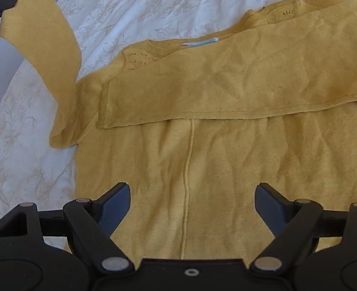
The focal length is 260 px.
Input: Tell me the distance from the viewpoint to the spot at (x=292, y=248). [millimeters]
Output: 63
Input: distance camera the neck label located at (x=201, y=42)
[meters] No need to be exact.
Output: 0.34
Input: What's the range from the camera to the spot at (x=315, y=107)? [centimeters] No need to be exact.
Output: 22
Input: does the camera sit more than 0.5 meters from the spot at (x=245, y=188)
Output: no
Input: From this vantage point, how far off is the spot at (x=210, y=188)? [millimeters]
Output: 255
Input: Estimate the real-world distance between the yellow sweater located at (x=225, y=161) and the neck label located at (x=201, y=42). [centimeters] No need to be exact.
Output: 18
